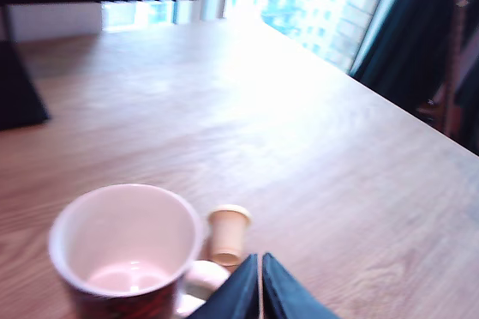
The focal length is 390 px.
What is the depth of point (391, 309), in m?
0.319
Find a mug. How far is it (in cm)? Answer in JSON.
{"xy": [125, 243], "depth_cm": 27.6}
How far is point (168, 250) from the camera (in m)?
0.276
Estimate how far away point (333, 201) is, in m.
0.406
